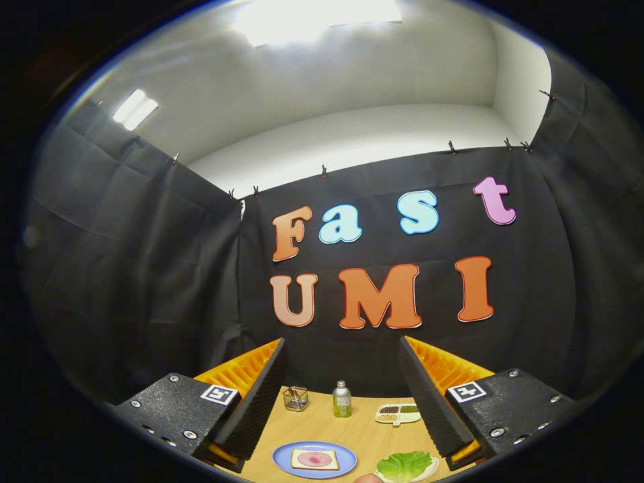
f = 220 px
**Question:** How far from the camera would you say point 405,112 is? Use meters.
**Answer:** Roughly 2.300 meters.

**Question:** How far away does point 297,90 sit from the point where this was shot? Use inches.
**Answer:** Roughly 83.3 inches.

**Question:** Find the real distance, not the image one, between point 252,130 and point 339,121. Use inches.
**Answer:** Roughly 49.4 inches.

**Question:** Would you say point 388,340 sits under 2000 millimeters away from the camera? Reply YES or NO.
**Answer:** YES.

